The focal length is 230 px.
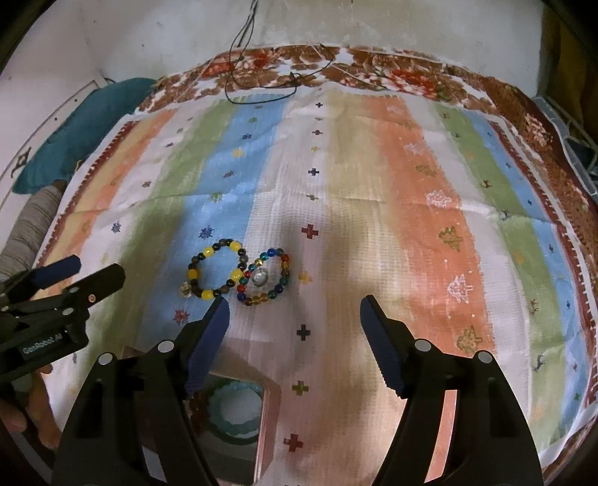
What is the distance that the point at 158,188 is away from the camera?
350mm

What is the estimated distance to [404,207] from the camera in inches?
11.07

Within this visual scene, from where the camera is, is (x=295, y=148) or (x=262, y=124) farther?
(x=262, y=124)

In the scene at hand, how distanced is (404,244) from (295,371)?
18.4 centimetres

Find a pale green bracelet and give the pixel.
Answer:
(235,407)

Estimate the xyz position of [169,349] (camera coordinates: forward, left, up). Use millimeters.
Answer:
(69, 48, -39)

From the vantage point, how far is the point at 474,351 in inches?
6.97

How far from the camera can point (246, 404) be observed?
171mm

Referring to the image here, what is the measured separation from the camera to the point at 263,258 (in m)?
0.26

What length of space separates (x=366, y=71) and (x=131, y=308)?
79.7 cm

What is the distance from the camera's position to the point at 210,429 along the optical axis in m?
0.16

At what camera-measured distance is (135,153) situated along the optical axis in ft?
1.44

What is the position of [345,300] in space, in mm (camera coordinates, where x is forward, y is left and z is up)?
(226, -48, -56)

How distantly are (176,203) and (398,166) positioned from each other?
0.36 metres

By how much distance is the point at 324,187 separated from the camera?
0.31 m

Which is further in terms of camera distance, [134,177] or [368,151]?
[134,177]

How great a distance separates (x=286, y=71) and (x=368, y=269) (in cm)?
66.3

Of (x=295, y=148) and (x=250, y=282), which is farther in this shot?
(x=295, y=148)
